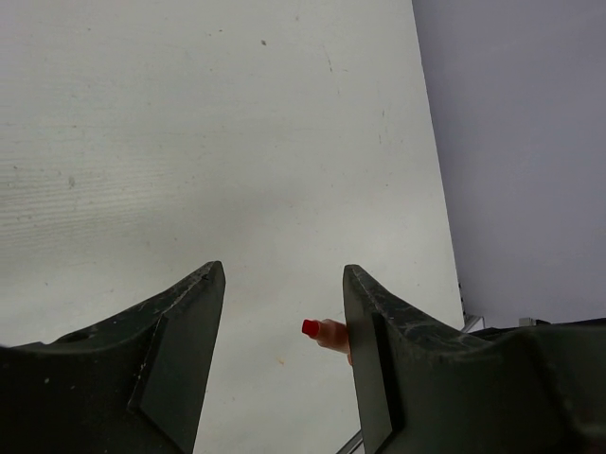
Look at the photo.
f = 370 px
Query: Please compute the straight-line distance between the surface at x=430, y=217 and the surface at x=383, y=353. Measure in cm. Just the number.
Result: 61.0
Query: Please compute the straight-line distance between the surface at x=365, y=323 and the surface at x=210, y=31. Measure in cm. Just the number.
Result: 35.1
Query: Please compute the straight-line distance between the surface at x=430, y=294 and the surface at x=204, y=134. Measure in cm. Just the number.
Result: 46.6
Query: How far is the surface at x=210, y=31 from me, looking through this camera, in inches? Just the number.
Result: 14.0
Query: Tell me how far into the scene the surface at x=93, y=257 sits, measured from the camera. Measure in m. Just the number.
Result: 0.272
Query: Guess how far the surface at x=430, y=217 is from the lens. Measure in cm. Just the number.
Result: 64.8
